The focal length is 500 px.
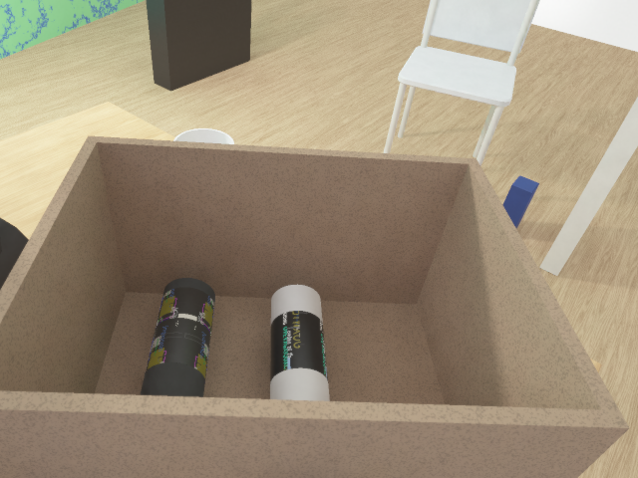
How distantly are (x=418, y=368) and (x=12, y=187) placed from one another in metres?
0.66

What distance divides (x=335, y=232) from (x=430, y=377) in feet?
0.65

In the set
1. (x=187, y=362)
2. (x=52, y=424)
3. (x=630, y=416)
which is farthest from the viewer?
(x=630, y=416)

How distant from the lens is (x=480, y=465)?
33.6 centimetres

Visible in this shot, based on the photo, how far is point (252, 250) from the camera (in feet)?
1.92

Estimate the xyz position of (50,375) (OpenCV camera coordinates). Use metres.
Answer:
(-0.219, 0.112, 0.390)

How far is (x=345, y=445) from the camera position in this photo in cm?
30.9

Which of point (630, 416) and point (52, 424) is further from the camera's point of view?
point (630, 416)

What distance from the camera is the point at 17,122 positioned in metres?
2.28

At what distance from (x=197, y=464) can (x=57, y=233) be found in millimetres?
215

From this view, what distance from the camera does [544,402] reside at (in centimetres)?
37.6

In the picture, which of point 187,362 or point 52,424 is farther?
point 187,362

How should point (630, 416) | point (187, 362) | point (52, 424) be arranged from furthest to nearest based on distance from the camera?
point (630, 416)
point (187, 362)
point (52, 424)

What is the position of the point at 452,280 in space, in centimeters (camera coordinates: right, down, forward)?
(14.4, 4.5, 55.4)

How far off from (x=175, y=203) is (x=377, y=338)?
0.29 meters

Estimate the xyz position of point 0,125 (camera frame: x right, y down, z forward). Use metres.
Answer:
(-1.502, -0.534, 2.244)

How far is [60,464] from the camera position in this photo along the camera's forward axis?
0.31m

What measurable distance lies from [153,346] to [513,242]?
0.36 metres

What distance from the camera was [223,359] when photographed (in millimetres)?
562

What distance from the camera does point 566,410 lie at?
1.031 ft

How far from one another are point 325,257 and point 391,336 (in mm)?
128

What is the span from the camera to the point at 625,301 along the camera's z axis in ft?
6.08
